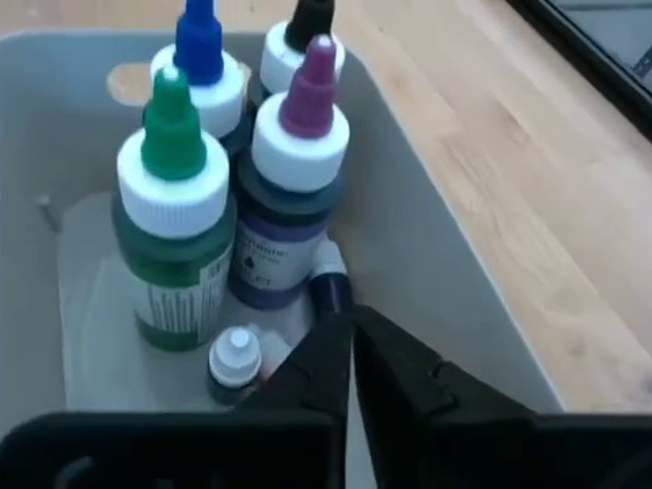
[request] Could you estimate how far the spot at (x=163, y=284) is from the camera?
[reply] 5 in
[request] Could you estimate how far the spot at (x=50, y=67) is from the camera?
[reply] 6 in
[request] Could you estimate how far the spot at (x=63, y=375) is from the camera?
[reply] 6 in
[request] Could you estimate how far the spot at (x=144, y=137) is from the camera?
[reply] 4 in
[request] Could you estimate how far the spot at (x=116, y=383) is from the camera?
[reply] 6 in
[request] Could you estimate how far the spot at (x=630, y=82) is from the camera?
[reply] 15 in
[request] Would the spot at (x=71, y=124) be more than 10 in from the camera in this shot?
[reply] no
